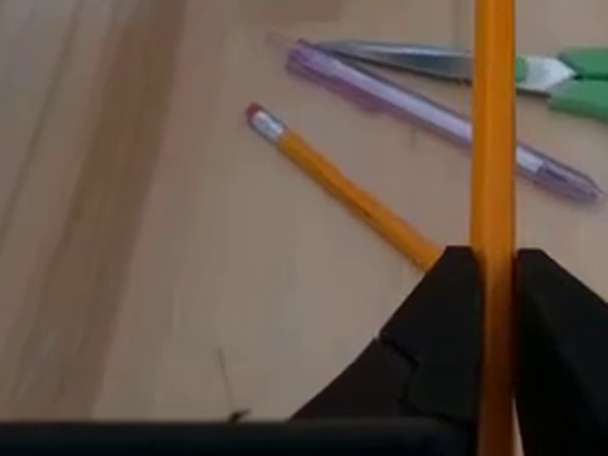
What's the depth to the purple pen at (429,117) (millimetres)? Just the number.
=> 271
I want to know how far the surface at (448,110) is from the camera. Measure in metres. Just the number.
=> 0.27
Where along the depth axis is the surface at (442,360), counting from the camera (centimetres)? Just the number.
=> 7
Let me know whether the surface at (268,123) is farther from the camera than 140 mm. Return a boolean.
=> true
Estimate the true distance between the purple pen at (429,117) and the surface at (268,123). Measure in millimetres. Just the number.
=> 63
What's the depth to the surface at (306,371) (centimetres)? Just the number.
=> 24
